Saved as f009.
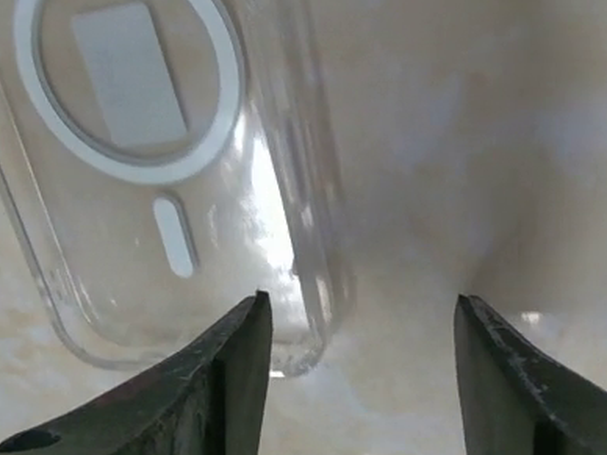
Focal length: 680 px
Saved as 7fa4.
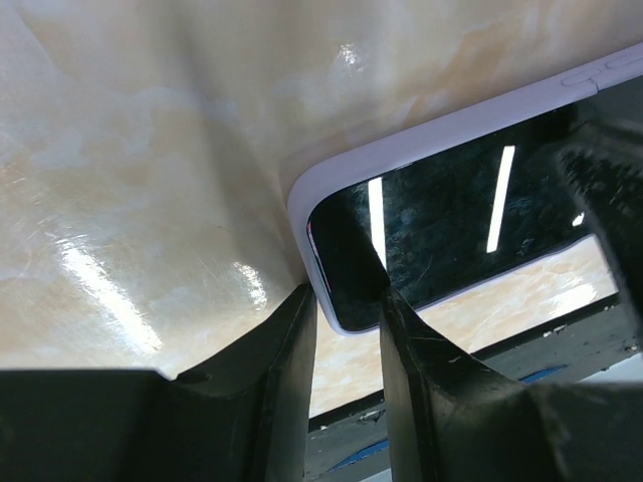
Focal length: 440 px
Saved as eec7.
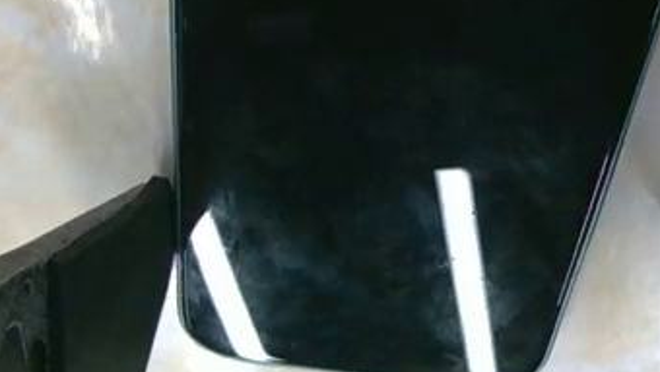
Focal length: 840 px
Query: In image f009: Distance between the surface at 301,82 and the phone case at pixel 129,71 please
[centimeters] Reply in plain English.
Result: The distance is about 4.0cm.
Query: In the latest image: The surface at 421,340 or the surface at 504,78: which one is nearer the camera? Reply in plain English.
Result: Pretty sure it's the surface at 504,78.
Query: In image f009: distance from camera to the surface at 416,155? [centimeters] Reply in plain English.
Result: Somewhere near 14.0cm.
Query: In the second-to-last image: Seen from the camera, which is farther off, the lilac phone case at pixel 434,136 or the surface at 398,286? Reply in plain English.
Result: My answer is the surface at 398,286.
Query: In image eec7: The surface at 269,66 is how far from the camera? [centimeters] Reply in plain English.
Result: The surface at 269,66 sits about 13.5cm away.
